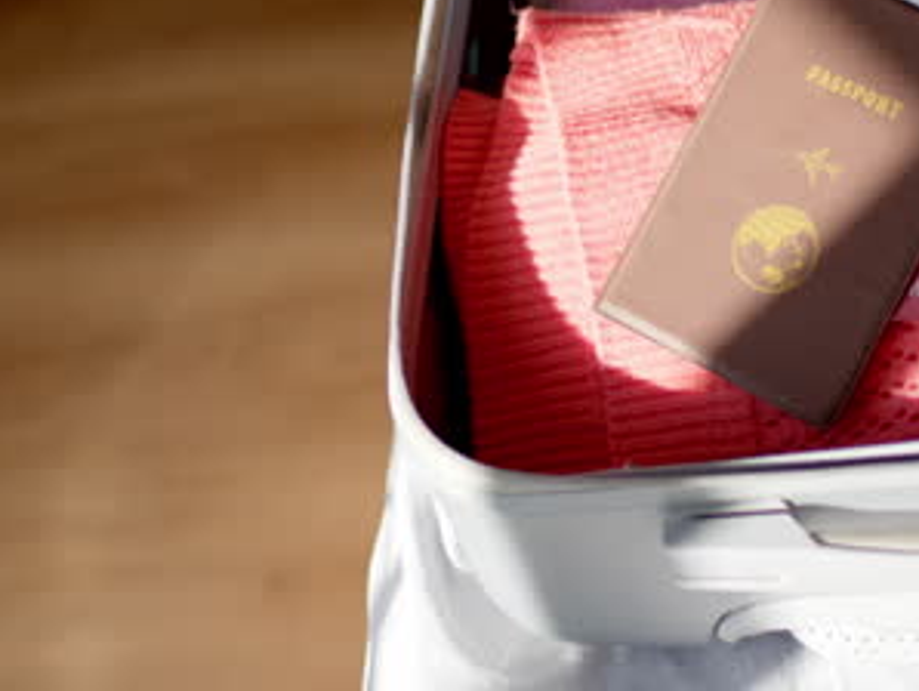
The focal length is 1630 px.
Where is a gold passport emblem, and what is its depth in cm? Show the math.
Pixel: (775, 248)
Opposite edges: (744, 282), (806, 217)
Span in pixels = √((806 − 744)² + (282 − 217)²) = 90 px
Physical span ≈ 2.9 cm
Depth = focal length × physical span ÷ span in pixels = 1630 × 2.9 ÷ 90 = 52.5 cm
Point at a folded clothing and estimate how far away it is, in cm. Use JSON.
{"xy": [664, 405], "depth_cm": 52.5}
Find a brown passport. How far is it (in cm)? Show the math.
Pixel: (809, 189)
Opposite edges: (710, 368), (908, 4)
Span in pixels = √((908 − 710)² + (368 − 4)²) = 414 px
Physical span ≈ 13.3 cm
Depth = focal length × physical span ÷ span in pixels = 1630 × 13.3 ÷ 414 = 52.4 cm
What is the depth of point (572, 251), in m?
0.546
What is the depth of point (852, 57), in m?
0.526
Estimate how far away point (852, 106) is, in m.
0.525
